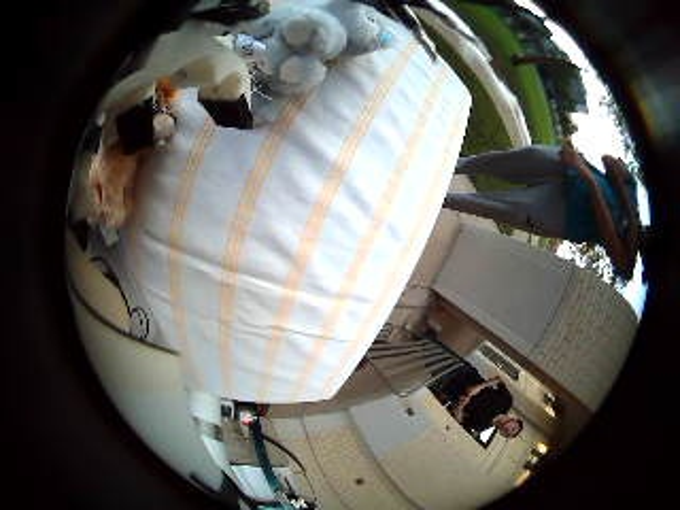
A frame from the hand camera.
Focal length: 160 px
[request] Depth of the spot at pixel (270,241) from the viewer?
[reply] Its depth is about 5.5 in.
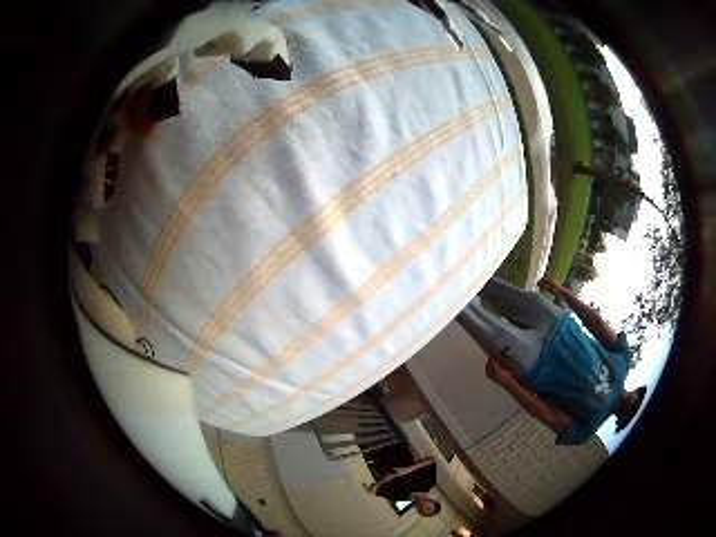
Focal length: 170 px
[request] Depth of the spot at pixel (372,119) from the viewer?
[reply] Its depth is about 3.4 in.
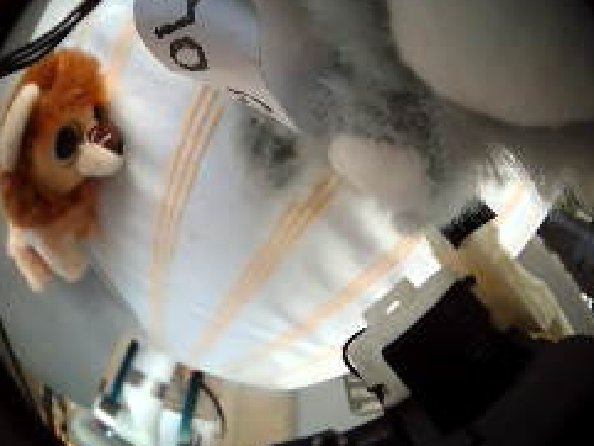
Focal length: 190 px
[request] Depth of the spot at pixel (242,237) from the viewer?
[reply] Its depth is about 4.1 in.
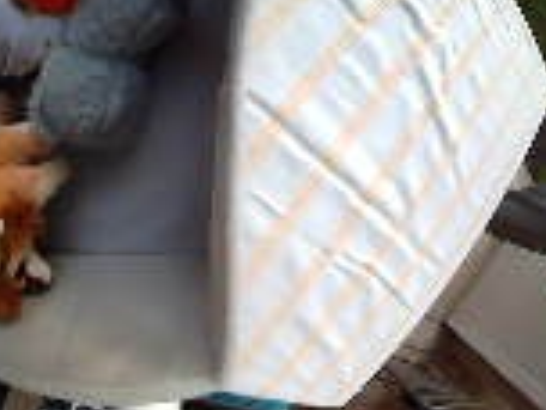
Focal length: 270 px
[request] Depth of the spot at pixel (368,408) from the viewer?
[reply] Its depth is about 67.6 in.
